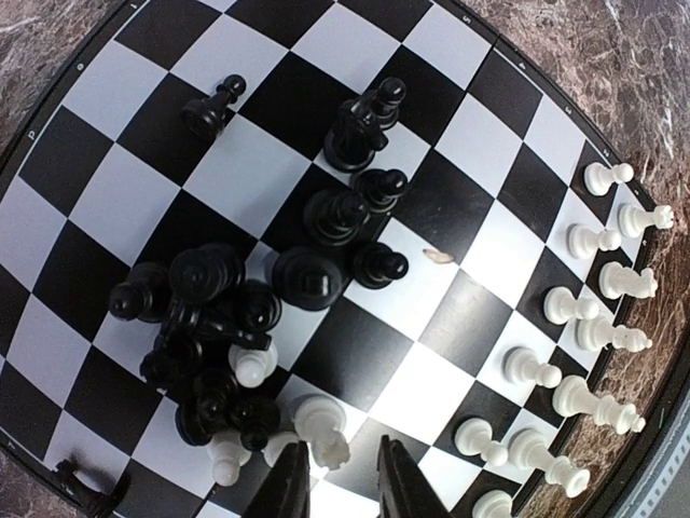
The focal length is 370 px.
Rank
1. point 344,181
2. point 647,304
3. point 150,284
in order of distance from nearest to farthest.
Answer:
1. point 150,284
2. point 344,181
3. point 647,304

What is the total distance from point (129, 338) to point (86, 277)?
2.6 cm

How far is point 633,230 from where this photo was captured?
0.469 ft

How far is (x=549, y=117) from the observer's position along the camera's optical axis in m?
0.141

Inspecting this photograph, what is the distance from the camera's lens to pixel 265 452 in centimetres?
11.5

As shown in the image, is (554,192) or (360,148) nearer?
(360,148)

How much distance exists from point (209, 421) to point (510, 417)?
0.390 ft

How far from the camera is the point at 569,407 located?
0.431ft

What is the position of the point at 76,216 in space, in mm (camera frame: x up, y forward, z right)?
(15, 106, -90)

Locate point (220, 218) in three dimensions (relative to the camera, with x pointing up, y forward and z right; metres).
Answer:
(0.014, 0.116, -0.037)

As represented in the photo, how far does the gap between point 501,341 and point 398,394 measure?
0.153ft

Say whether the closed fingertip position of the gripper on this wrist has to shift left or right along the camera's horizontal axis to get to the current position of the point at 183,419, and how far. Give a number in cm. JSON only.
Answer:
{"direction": "left", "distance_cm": 4.9}

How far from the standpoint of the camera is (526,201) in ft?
0.448

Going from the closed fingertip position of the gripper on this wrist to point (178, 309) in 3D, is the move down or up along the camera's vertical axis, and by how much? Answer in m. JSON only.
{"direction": "up", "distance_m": 0.041}

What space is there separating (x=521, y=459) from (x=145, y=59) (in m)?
0.218

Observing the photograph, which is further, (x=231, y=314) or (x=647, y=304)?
(x=647, y=304)

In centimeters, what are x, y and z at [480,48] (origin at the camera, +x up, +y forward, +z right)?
(9.2, 13.4, 6.3)

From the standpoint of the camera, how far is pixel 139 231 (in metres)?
0.111

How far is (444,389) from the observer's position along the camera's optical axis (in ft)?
0.425

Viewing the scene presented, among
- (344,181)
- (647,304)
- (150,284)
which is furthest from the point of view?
(647,304)

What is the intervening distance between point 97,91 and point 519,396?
205mm

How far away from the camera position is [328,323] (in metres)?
0.122

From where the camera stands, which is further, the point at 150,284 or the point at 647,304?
the point at 647,304

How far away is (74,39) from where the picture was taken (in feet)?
0.386

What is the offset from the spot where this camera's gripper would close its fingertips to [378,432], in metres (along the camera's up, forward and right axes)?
(-0.009, 0.033, 0.013)

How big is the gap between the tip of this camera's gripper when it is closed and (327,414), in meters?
0.023

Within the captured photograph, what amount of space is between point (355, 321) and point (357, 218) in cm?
3.5
